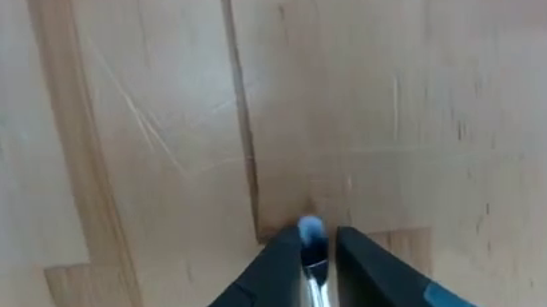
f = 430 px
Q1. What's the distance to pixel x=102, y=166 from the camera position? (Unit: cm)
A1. 10.2 cm.

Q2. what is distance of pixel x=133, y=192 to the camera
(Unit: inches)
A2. 4.1 in.

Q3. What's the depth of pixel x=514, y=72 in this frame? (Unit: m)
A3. 0.093 m.

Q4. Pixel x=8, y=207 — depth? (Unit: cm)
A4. 10.5 cm.

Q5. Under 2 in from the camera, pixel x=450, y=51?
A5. No.

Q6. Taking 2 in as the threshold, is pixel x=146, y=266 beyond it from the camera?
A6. Yes.

